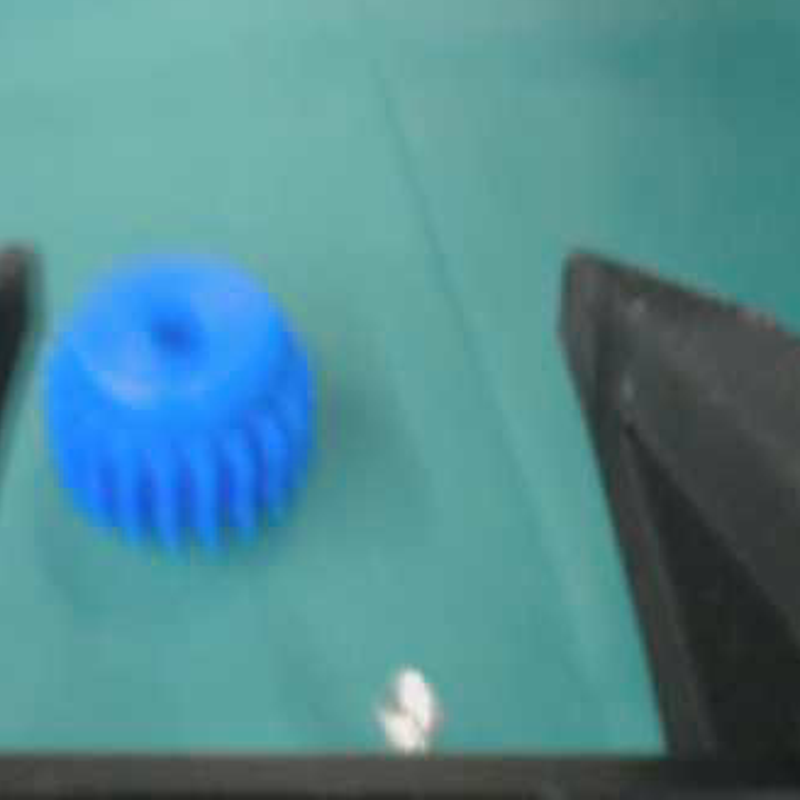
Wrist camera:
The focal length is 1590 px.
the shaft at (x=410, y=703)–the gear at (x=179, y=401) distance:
0.089 m
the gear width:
0.065 m
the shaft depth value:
0.305 m
